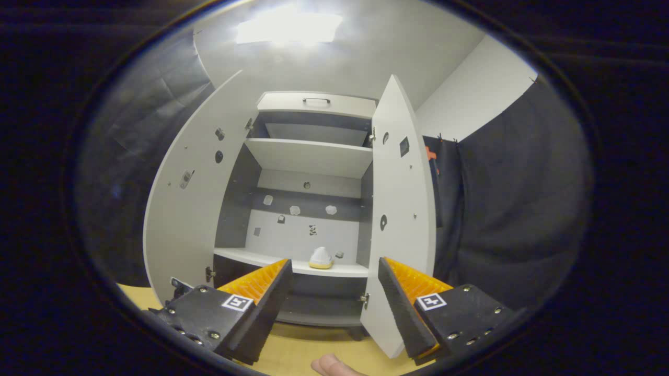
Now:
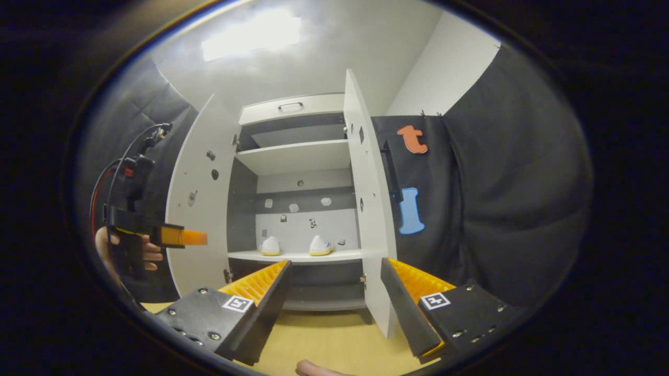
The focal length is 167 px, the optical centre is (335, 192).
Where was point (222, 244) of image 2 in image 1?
[210, 236]
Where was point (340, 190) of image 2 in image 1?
[348, 201]
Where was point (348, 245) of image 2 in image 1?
[347, 259]
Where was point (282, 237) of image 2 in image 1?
[276, 240]
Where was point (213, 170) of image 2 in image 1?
[218, 151]
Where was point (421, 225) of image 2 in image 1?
hidden
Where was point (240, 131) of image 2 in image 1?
[256, 116]
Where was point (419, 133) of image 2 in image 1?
[433, 156]
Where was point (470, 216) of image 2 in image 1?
[466, 245]
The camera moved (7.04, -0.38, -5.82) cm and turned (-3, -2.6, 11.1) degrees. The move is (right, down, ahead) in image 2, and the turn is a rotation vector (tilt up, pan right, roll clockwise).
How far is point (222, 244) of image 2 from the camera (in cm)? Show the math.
Match in image 1: (210, 236)
Lens distortion: too large to triangulate
Estimated depth ≈ 45.3 cm
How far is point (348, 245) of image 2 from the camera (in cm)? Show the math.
Match in image 1: (347, 259)
Lens distortion: too large to triangulate
Estimated depth ≈ 74.2 cm
